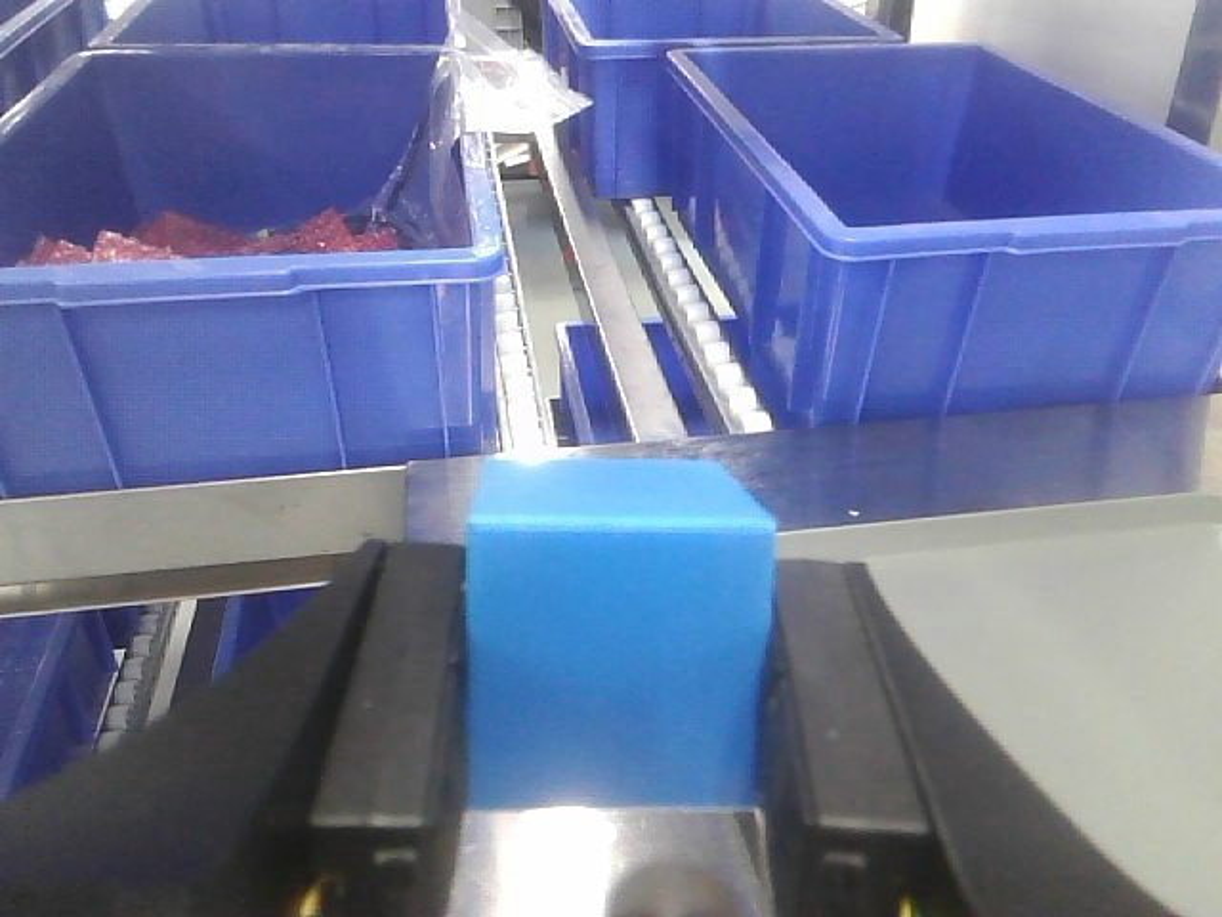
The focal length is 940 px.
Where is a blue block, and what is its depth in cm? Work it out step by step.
Pixel: (615, 640)
Edge pixels: (621, 459), (621, 807)
Apparent size = 807 - 459 = 348 px
True size ~ 4.1 cm
Depth = focal length * true size / apparent size = 940 * 4.1 / 348 = 11.1 cm
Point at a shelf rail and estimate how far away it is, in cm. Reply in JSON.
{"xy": [189, 522], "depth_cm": 59.9}
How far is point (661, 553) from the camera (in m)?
0.098
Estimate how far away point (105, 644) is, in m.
1.051
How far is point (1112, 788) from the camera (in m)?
0.367
